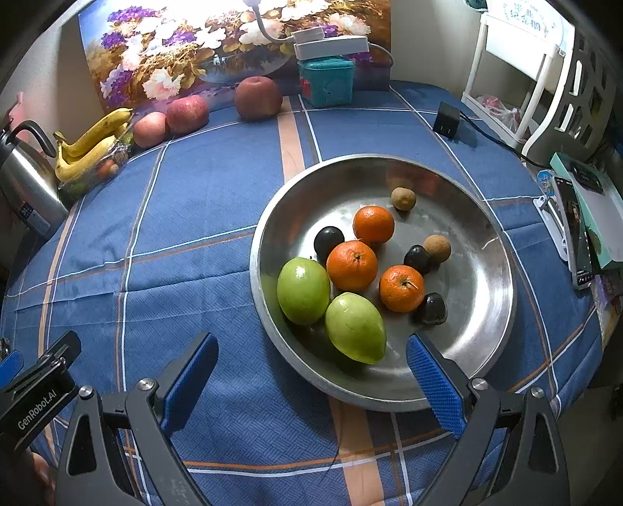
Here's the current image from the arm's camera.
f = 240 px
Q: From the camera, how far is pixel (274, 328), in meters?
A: 0.151 m
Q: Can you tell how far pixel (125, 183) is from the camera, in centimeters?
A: 28.2 cm
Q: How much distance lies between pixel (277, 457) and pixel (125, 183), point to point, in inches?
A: 16.3 in
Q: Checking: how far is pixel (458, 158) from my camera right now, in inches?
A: 10.6 in
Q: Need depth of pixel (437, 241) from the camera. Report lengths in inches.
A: 7.3 in
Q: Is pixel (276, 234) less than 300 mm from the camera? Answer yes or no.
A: yes
